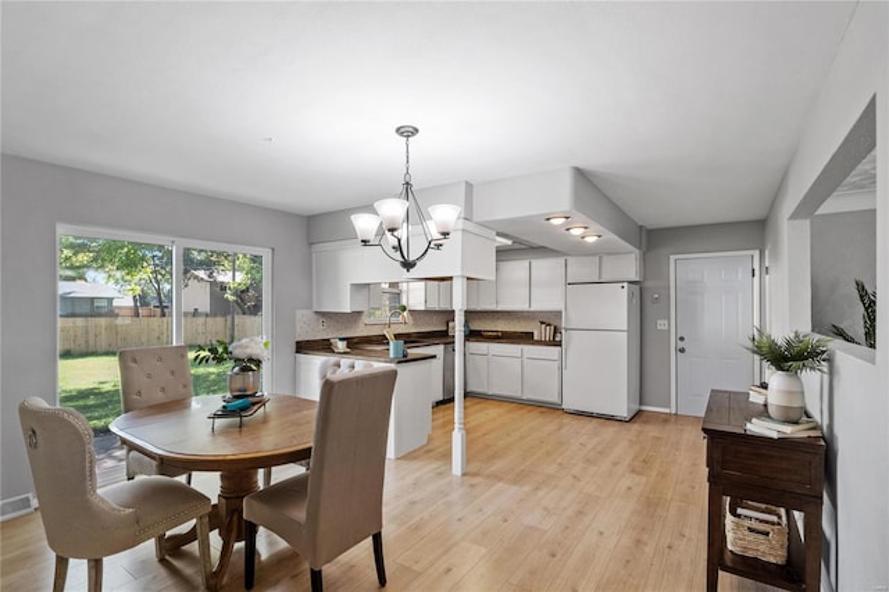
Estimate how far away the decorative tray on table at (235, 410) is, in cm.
251.0
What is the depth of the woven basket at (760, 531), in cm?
208.6
